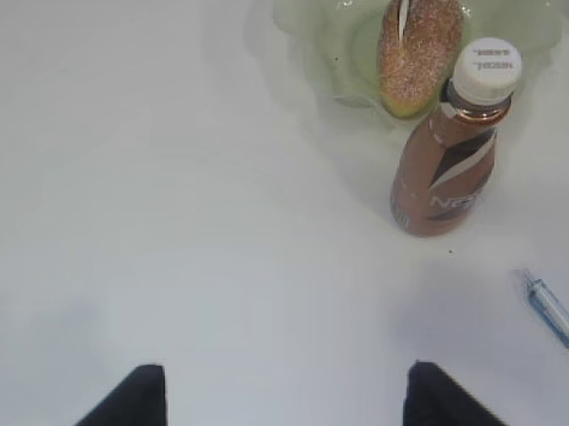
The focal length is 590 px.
The pale green plate — depth? Reply in plain English. Answer: Measured from the camera, the pale green plate is 20.2 in away.
Test: the bottle width greater than 1.1 in? Answer yes or no. Answer: Yes
